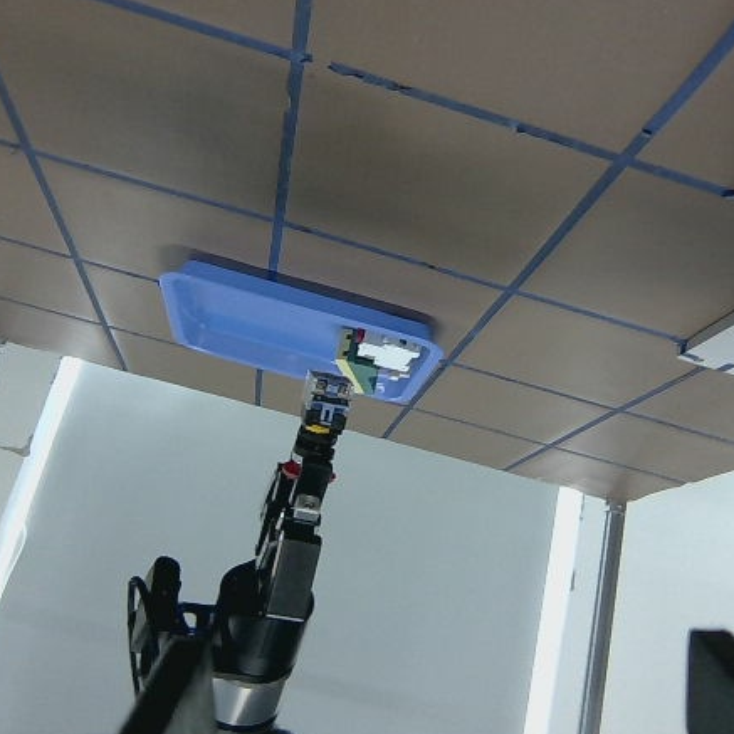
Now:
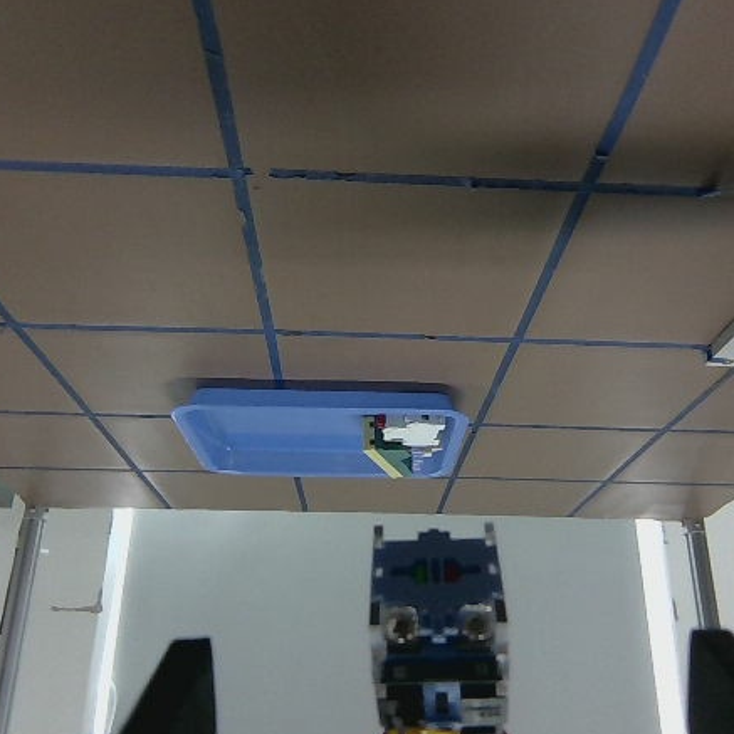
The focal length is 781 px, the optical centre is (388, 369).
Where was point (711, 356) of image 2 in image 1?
[684, 351]
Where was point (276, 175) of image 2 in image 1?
[334, 69]
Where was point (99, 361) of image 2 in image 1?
[102, 208]
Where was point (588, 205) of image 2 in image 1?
[619, 178]
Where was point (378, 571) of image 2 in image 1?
moved
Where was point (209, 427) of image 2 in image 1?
[191, 300]
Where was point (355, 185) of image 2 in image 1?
[406, 99]
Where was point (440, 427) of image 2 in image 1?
[414, 355]
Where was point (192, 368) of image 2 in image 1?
[191, 238]
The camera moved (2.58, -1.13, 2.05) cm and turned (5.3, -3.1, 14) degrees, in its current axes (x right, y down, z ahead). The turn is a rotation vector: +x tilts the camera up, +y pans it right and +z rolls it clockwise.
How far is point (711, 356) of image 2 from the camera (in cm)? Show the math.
In image 1: (684, 351)
Lens distortion: small
Without the rotation = (684, 351) rotated by (-5.3, 3.1, -14) degrees = (728, 345)
Shift in x = 728 - 711 = 17 px
Pixels from centre = 728 - 388 = 340 px
Depth = (focal length * move right - pixels from centre * move ahead) / shift = (781 * 2.58 - 340 * 2.05) / 17 = (2014.98 - 697) / 17 = 1317.98 / 17 = 77.5 cm
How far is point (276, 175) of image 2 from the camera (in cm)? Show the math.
In image 1: (334, 69)
Lens distortion: small
Without the rotation = (334, 69) rotated by (-5.3, 3.1, -14) degrees = (317, 166)
Shift in x = 317 - 276 = 41 px
Pixels from centre = 317 - 388 = -71 px
Depth = (focal length * move right - pixels from centre * move ahead) / shift = (781 * 2.58 - (-71) * 2.05) / 41 = (2014.98 - (-145.55)) / 41 = 2160.53 / 41 = 52.7 cm
